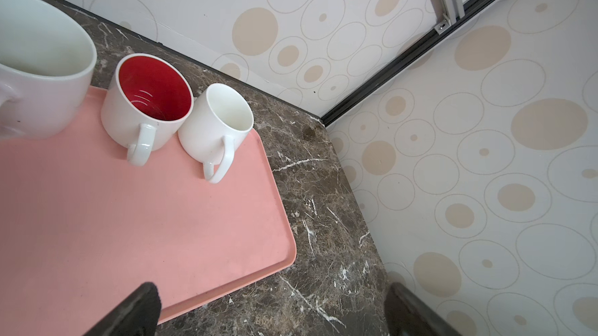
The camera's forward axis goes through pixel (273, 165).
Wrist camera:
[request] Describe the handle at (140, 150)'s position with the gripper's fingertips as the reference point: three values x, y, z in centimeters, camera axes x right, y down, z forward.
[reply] (-13.9, -6.9, 14.8)
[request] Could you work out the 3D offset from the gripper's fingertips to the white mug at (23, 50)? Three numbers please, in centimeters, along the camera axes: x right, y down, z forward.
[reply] (-22.1, -14.9, 10.8)
